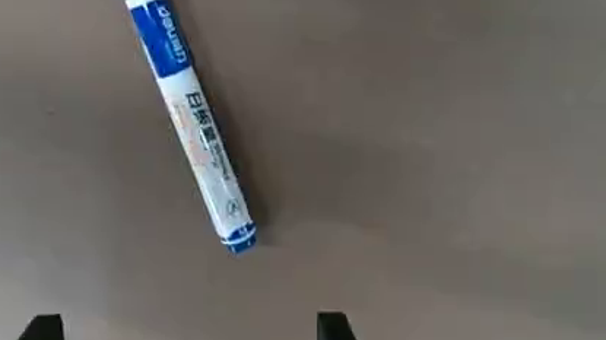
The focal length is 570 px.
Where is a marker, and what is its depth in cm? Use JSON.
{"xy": [186, 105], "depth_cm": 21.3}
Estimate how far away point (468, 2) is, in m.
0.176
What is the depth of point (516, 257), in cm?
20.3
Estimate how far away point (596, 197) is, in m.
0.184
